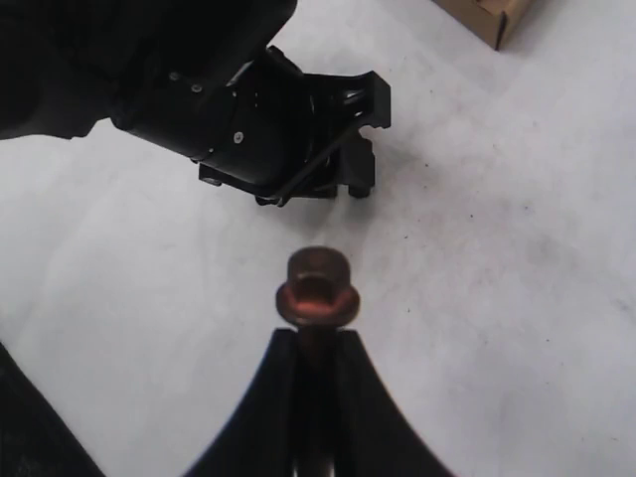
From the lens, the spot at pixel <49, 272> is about 40.2 cm away.
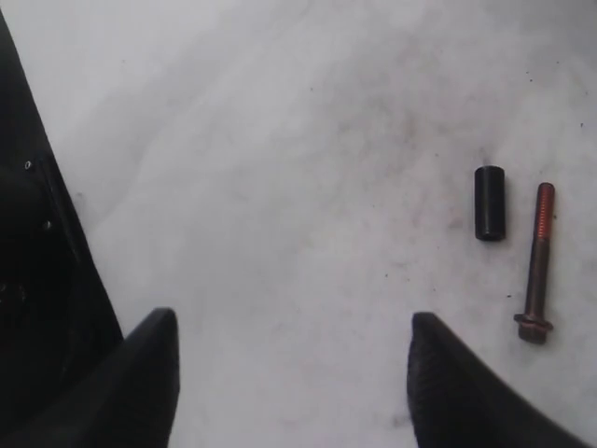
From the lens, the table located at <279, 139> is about 33.0 cm away.
